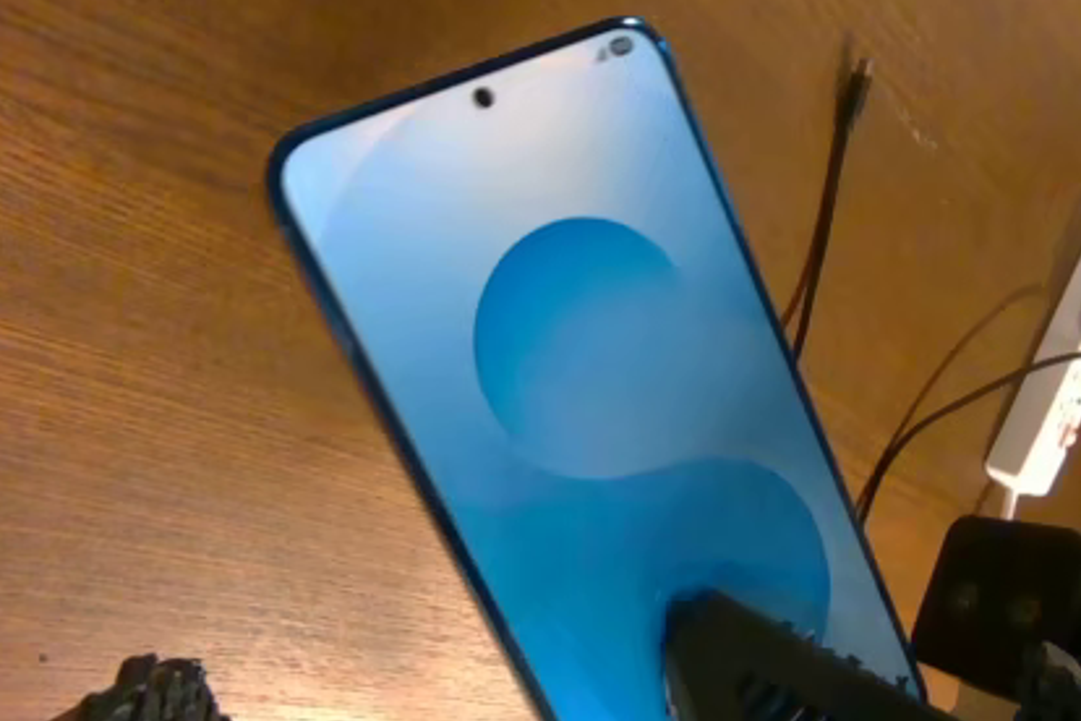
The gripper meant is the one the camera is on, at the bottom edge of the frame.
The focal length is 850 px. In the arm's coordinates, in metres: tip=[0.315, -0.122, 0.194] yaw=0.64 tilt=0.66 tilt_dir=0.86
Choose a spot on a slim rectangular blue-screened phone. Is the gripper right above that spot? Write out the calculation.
Slim rectangular blue-screened phone: pixel (505, 210)
Going straight down, the gripper lands at: (416, 525)
Offset right in the image ≈ 0.022 m
Offset up in the image ≈ 0.048 m
Image right, in the arm's axes = (cos(yaw), sin(yaw)) = (cos(0.64), sin(0.64)) = (0.802, 0.597)
Image up, in the arm's axes = (-sin(yaw), cos(yaw)) = (-0.597, 0.802)
Move = offset right · image right + offset up · image up = 0.022 · (0.802, 0.597) + 0.048 · (-0.597, 0.802) = (-0.011, 0.052) m
Goal = tip + move = (0.315, -0.122) + (-0.011, 0.052) = (0.304, -0.070) m
Length of the move = √((-0.011)² + 0.052²) = 0.053 m
Lined up (within 0.02 m)? 0.053 ≥ 0.02, so no
